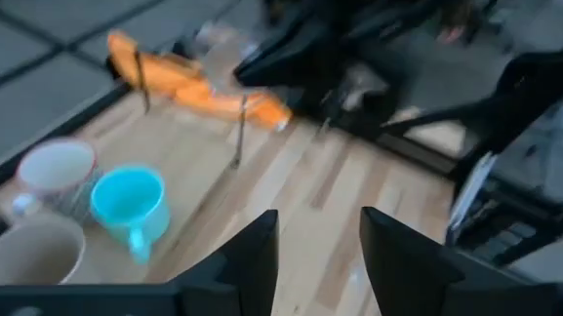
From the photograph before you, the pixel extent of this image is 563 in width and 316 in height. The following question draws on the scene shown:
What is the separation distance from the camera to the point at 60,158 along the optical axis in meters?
0.414

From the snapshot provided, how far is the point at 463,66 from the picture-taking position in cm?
242.0

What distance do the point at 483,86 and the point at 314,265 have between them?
2.394m

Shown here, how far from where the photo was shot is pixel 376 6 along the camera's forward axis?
265mm

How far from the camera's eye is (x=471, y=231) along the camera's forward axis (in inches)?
29.41

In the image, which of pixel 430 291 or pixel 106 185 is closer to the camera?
pixel 430 291

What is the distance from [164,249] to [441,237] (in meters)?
0.492

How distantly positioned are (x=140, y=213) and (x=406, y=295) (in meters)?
0.460

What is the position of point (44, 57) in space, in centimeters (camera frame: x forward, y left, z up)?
(191.1, 140.7, 59.9)

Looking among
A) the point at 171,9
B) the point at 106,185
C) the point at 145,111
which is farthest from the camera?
the point at 171,9

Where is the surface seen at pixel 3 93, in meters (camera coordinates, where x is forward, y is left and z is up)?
(1.701, 1.468, 0.342)

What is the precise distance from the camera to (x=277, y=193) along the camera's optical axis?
0.597 m

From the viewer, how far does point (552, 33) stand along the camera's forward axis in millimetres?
3019

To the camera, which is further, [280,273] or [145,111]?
[145,111]

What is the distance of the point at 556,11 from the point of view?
3.378 m

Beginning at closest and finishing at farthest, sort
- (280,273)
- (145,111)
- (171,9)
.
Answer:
1. (280,273)
2. (145,111)
3. (171,9)

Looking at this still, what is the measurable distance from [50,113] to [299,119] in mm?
1556

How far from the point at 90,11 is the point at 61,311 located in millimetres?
2772

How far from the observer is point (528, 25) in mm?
3034

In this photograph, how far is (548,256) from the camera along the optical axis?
5.121 ft

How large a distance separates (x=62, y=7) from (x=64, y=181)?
2449 millimetres

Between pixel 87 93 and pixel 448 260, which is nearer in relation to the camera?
pixel 448 260

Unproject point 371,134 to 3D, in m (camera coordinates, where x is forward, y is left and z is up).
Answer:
(0.700, -0.200, 0.053)
